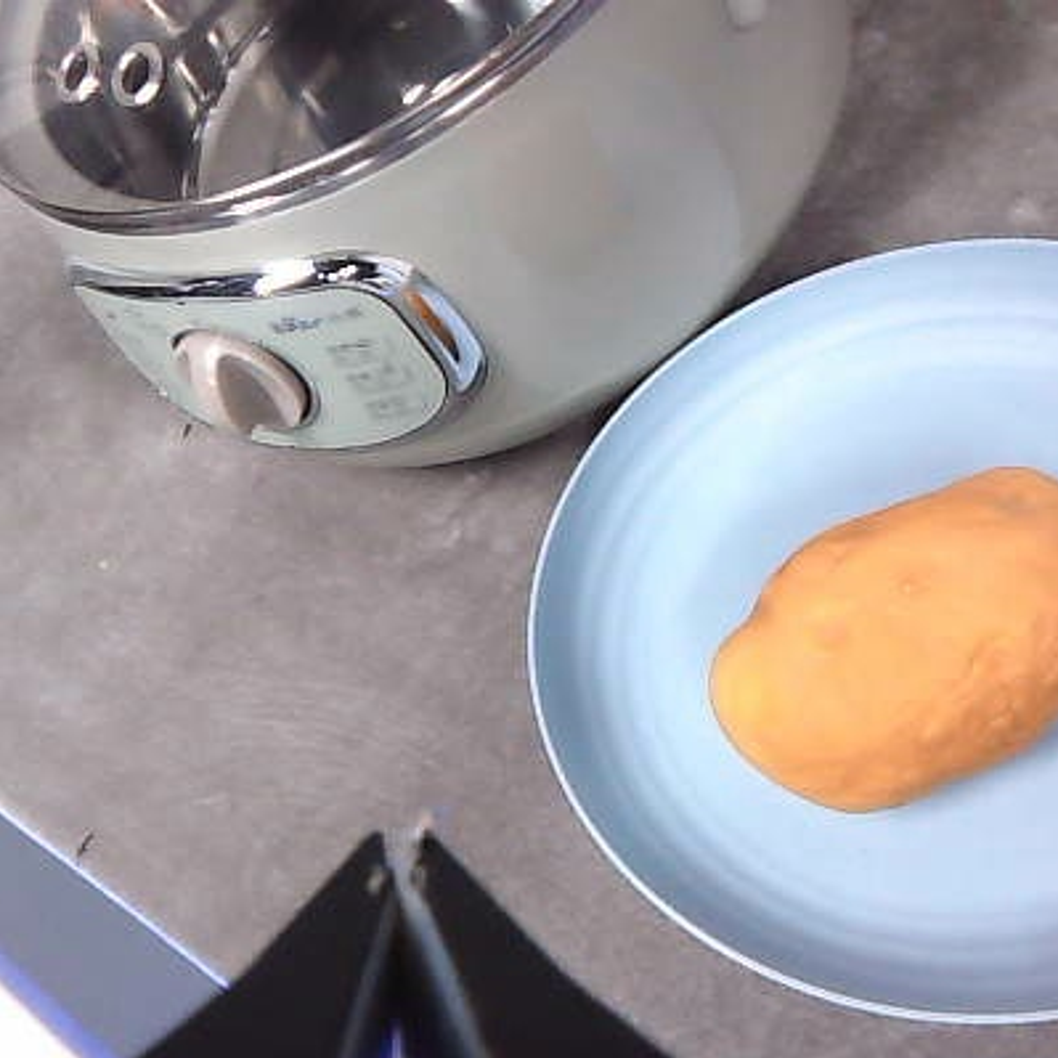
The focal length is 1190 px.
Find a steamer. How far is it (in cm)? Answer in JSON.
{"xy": [595, 216], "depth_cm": 29.4}
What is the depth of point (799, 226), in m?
0.374
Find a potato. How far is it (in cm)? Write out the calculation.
Position in the image: (924, 640)
Endpoints: (875, 513), (970, 775)
Apparent size = √((970 − 875)² + (775 − 513)²) = 279 px
Physical size ≈ 6.1 cm
Distance from the camera = focal length × physical size / apparent size = 1190 × 6.1 / 279 = 26.0 cm
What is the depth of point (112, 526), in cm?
45.3
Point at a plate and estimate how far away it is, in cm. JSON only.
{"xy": [648, 587], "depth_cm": 34.0}
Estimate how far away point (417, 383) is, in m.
0.316
